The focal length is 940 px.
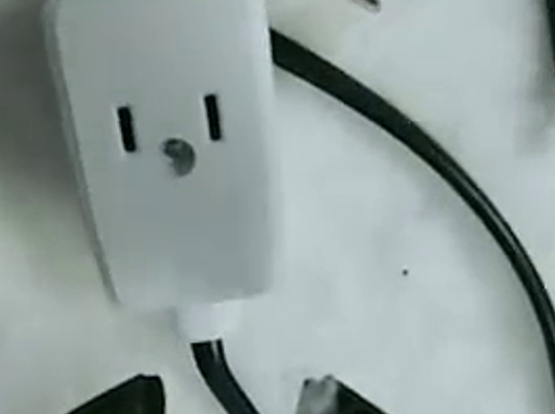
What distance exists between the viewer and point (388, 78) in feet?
0.524

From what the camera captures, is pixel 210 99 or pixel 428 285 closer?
pixel 210 99

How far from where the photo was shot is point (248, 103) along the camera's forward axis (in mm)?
133

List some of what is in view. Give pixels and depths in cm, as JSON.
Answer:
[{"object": "white outlet socket", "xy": [166, 153], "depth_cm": 13.6}]

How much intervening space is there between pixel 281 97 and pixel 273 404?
0.053 meters

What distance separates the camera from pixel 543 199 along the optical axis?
16.5 cm

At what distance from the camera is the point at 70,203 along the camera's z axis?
0.157 m

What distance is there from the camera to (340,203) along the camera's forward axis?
161 millimetres

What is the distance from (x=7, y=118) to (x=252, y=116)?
4.6cm

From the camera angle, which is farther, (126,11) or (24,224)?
(24,224)

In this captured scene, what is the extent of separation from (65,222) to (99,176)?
2.6 centimetres

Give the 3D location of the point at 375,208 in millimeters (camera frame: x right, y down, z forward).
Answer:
(17, 0, 162)

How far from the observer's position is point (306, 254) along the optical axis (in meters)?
0.162

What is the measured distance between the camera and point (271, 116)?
5.28 inches

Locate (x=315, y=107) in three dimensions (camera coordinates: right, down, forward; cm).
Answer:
(0.6, -1.6, 15.9)

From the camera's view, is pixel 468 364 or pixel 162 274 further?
pixel 468 364

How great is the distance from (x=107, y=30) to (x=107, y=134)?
14 mm

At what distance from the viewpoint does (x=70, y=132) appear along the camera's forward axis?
0.133 m
